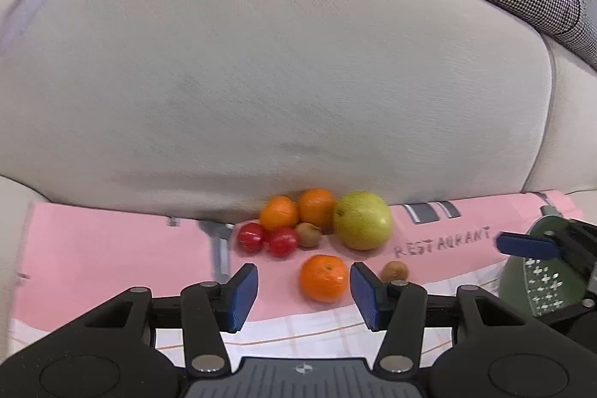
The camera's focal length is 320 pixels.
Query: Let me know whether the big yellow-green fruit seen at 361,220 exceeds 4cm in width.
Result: Yes.
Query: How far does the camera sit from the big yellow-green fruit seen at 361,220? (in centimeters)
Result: 31.4cm.
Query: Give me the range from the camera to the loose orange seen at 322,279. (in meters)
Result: 0.273m.
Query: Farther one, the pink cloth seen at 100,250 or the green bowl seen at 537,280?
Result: The green bowl.
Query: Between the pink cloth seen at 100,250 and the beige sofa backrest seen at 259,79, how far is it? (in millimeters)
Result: 227mm.
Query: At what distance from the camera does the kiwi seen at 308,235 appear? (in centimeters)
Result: 32.7cm.
